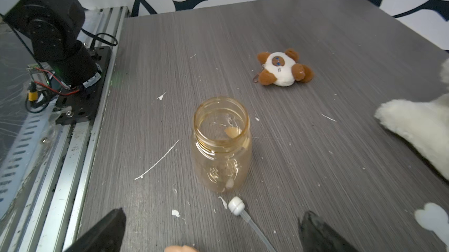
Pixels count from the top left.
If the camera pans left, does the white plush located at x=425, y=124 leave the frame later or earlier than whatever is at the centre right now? Earlier.
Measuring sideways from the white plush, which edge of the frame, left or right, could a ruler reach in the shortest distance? Right.
